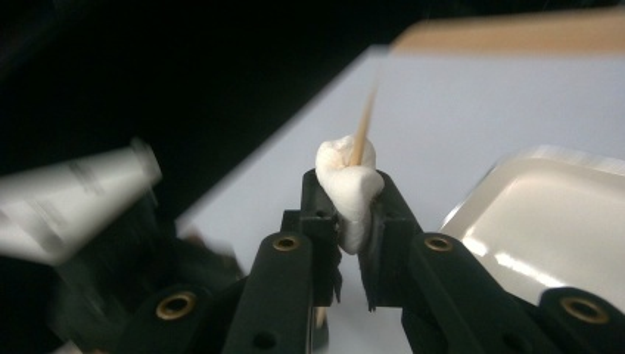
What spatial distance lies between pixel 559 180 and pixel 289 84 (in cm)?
69.9

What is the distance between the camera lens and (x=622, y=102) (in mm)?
237

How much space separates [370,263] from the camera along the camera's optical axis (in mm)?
87

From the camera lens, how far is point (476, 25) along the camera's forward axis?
454mm

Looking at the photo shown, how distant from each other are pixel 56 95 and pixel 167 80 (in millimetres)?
228

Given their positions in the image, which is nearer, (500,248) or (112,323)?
(112,323)

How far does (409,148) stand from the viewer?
0.326 m

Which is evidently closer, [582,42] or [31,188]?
[31,188]

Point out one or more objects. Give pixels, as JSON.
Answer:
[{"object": "skewer", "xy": [363, 126]}]

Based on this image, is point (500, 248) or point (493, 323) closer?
point (493, 323)

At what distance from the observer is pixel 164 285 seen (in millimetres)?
162

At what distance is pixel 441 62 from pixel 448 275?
0.404m

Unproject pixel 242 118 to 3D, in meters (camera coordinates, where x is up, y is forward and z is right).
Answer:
(0.147, 0.814, -0.176)

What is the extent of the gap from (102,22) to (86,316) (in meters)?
0.751

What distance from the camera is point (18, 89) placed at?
663 millimetres

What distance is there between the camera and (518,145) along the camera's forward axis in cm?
26.0

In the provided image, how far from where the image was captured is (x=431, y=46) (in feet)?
1.569

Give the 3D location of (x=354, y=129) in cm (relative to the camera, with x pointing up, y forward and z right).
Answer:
(6.0, 40.4, 5.4)
